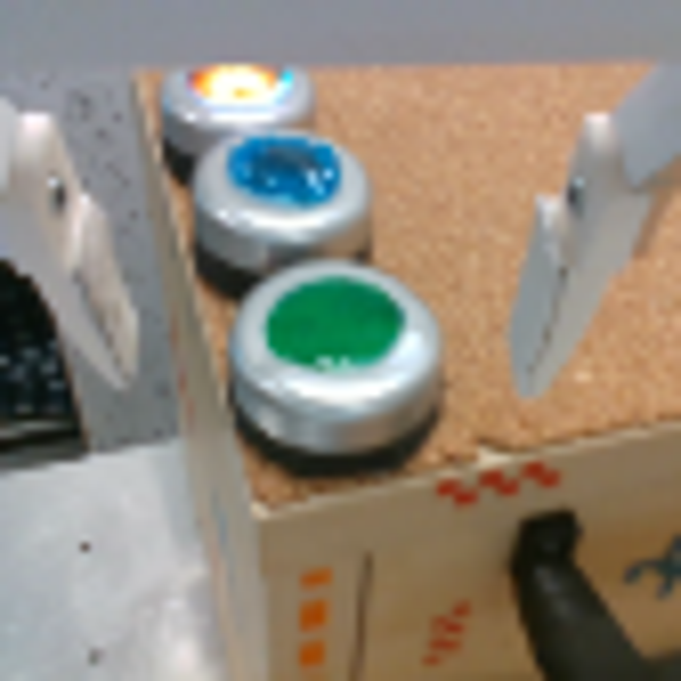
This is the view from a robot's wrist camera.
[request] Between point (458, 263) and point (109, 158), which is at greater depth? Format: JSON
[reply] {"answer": "point (109, 158)"}
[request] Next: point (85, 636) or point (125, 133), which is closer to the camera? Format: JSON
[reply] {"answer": "point (85, 636)"}
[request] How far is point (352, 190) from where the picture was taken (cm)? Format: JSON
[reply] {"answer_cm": 32.3}
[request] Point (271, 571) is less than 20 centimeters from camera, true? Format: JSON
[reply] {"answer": false}
